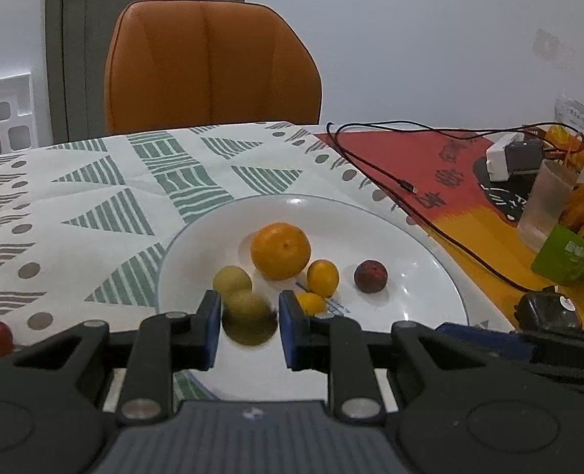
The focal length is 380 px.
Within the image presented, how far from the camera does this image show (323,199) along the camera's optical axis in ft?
1.018

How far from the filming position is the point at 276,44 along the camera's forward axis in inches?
28.73

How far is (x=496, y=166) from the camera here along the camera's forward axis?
1.727 feet

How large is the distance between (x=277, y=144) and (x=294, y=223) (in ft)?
0.653

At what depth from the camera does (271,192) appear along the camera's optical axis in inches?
14.90

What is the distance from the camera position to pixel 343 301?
0.895 feet

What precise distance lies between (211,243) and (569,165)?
561 mm

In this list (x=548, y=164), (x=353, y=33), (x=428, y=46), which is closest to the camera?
(x=548, y=164)

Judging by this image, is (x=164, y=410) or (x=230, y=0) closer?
(x=164, y=410)

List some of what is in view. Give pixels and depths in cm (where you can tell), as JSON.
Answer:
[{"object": "dark red fruit", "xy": [370, 276], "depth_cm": 27.6}, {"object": "orange chair", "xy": [210, 66], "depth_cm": 69.3}, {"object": "yellow-green fruit", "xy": [233, 281]}, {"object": "black cable", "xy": [432, 222]}, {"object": "white plate", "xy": [407, 237], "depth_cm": 29.5}, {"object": "cup", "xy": [550, 202], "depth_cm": 36.6}]

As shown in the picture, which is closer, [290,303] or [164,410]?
[164,410]

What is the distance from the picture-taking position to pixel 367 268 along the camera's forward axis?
0.277 metres

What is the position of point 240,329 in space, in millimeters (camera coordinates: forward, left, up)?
(134, 18, -34)

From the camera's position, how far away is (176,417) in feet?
0.189

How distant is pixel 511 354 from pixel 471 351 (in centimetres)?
10.4

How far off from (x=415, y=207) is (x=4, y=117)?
1.568 meters

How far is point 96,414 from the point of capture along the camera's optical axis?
54 mm

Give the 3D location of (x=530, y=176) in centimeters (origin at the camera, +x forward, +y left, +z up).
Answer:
(53.1, -40.5, 9.2)
